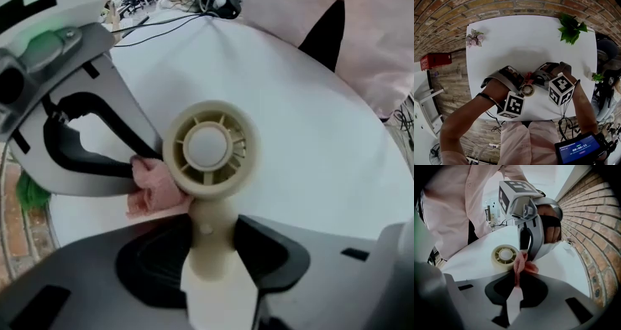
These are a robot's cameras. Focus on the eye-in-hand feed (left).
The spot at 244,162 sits 3.0 inches from the camera.
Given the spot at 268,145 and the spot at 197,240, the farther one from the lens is the spot at 268,145.
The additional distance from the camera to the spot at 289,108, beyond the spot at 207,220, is 1.1 inches.
